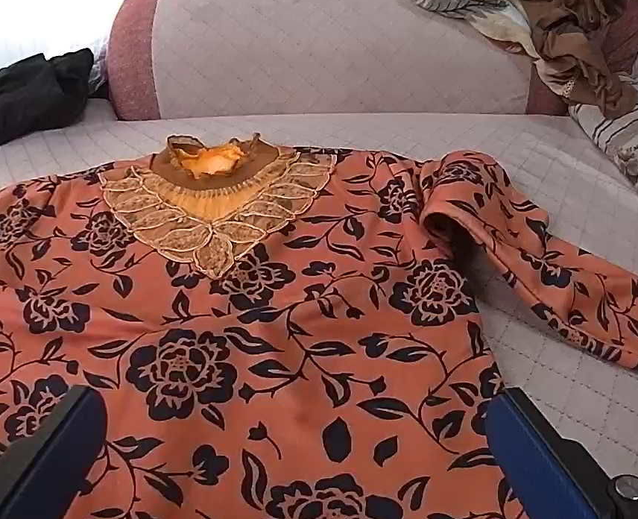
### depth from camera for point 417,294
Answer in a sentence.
Looking through the camera, point 417,294 is about 36.6 cm away.

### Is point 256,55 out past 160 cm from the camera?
nope

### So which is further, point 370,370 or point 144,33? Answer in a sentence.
Out of point 370,370 and point 144,33, the one further from the camera is point 144,33.

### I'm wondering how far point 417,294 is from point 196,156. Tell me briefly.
Straight-line distance, point 196,156 to point 417,294: 31.1 cm.

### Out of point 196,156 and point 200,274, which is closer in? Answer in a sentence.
When point 196,156 and point 200,274 are compared by distance to the camera, the closer is point 200,274.

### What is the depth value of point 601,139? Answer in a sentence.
Point 601,139 has a depth from the camera of 59.3 cm.

